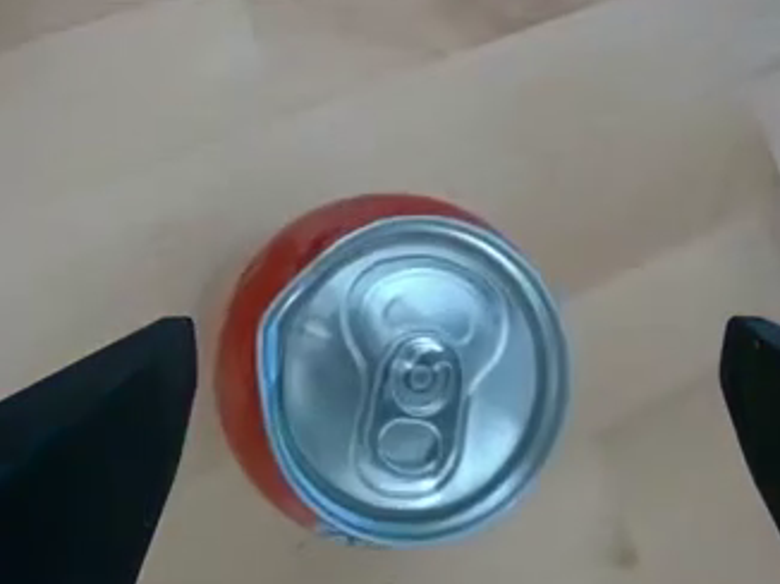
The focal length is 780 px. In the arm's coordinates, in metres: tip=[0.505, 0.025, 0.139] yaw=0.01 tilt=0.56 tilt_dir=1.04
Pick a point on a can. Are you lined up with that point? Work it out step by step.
Can: pixel (391, 376)
Where the gripper would land: (406, 343)
Error right in the picture ≈ -0.002 m
Error up in the picture ≈ -0.006 m
Picture right, in the arm's axes = (cos(yaw), sin(yaw)) = (cos(0.01), sin(0.01)) = (1.000, 0.010)
Picture up, in the arm's axes = (-sin(yaw), cos(yaw)) = (-0.010, 1.000)
Move = error right * picture right + error up * picture up = -0.002 * (1.000, 0.010) + (-0.006) * (-0.010, 1.000) = (-0.002, -0.006) m
Goal = tip + move = (0.505, 0.025) + (-0.002, -0.006) = (0.503, 0.019) m
Distance to move = sqrt((-0.002)^2 + (-0.006)^2) = 0.006 m
Lined up (within 0.02 m)? 0.006 < 0.02, so yes
